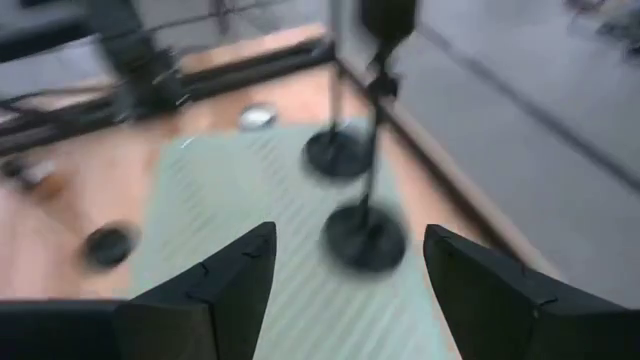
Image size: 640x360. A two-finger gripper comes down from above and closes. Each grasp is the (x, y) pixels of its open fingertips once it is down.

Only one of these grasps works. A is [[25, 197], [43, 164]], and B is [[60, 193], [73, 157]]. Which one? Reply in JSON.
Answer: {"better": "A", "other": "misses"}

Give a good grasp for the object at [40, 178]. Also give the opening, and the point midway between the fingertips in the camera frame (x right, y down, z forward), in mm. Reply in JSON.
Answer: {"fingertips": [[24, 203], [53, 157]], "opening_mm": 90, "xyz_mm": [-432, -4, 493]}

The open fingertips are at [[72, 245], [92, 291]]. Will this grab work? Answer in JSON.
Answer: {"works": false, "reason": "misses"}

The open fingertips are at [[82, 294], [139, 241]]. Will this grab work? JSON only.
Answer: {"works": false, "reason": "slips"}

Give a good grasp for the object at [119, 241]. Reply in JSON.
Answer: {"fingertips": [[85, 267], [135, 224]]}

